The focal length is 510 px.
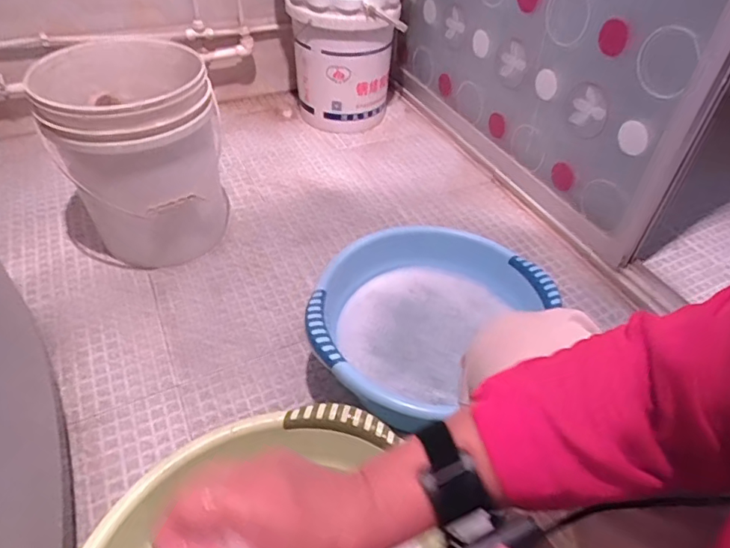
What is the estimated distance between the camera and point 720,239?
3.875 ft

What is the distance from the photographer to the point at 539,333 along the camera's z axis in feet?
1.454

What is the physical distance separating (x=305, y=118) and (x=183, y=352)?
838mm

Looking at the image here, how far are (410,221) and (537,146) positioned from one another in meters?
0.344

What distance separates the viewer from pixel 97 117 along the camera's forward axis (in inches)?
33.99

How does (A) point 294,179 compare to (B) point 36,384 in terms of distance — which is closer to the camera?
(B) point 36,384

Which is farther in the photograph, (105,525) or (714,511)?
(105,525)

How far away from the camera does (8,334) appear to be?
782 mm

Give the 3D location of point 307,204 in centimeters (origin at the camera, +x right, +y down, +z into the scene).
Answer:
(-14.1, -17.2, 125.6)

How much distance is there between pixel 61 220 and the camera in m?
1.182

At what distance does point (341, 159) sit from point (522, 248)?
546mm

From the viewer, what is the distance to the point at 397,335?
2.917 feet

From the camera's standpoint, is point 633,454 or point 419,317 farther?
point 419,317

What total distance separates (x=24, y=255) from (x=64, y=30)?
0.601 metres

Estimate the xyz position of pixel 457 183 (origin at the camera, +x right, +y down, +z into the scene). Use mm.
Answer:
(239, -235, 1303)

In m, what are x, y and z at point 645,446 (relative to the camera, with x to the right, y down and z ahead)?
(0.177, 0.109, 0.317)

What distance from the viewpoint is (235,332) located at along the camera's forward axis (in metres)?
0.983

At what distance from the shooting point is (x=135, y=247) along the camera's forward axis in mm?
1061

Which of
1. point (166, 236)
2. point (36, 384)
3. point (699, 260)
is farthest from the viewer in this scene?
point (699, 260)

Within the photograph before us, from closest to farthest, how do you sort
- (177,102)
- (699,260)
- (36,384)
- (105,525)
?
(105,525) → (36,384) → (177,102) → (699,260)

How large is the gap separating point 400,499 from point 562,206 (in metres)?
0.990

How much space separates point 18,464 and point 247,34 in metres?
1.176

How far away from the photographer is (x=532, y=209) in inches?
48.49
